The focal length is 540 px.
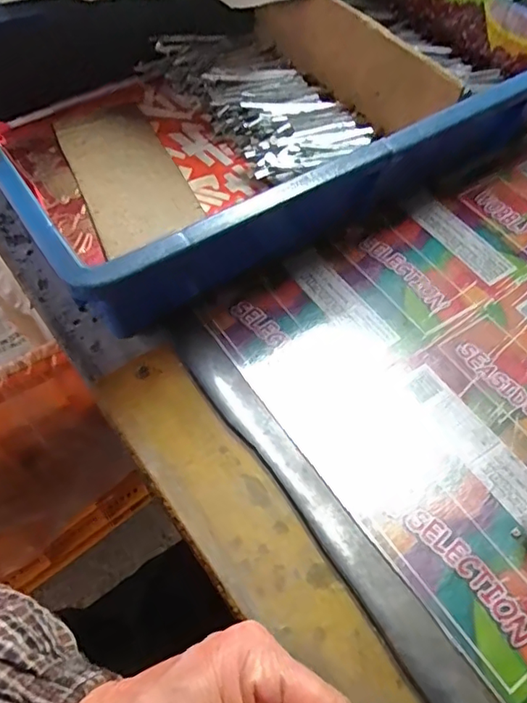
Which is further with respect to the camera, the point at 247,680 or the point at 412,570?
the point at 412,570

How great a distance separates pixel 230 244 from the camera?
33.1 cm

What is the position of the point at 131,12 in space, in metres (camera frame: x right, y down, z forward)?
(-0.106, -0.269, 0.460)

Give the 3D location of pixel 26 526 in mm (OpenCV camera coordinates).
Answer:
(-272, 202, 612)

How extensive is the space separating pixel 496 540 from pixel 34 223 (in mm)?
311

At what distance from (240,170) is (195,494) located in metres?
0.266

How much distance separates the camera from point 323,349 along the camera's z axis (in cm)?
35.7

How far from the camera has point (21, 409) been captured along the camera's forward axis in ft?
1.749

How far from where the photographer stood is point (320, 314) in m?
0.375

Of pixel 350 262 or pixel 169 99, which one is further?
pixel 169 99

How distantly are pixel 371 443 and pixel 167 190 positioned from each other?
254 mm

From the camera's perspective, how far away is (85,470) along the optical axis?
613mm

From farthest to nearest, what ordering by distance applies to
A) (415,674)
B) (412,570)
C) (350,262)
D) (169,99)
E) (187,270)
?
(169,99) → (350,262) → (187,270) → (412,570) → (415,674)

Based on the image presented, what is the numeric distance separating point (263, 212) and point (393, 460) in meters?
0.164

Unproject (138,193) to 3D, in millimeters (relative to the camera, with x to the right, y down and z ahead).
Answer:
(-97, -121, 433)

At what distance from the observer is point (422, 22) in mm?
528

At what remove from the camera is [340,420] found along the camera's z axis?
328 mm

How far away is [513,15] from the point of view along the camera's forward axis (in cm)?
44.8

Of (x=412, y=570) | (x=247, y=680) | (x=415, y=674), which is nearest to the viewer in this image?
(x=247, y=680)

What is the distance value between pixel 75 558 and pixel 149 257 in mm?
753

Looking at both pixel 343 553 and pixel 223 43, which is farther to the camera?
pixel 223 43

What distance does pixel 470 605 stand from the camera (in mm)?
267

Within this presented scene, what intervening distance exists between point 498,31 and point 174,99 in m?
0.272
